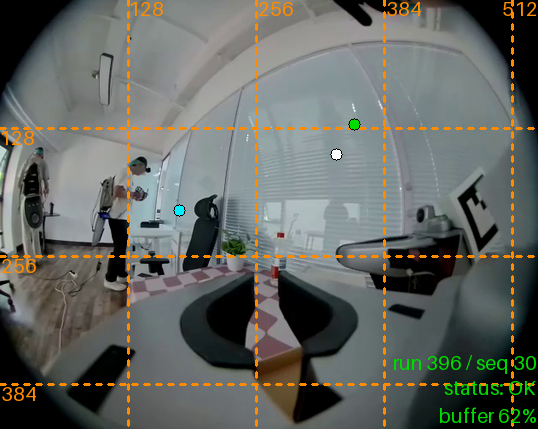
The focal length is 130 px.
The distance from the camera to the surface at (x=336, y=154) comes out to 554 mm.
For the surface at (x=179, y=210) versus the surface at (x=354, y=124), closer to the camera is the surface at (x=354, y=124).
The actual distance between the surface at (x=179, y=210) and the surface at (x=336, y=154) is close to 1815 mm.
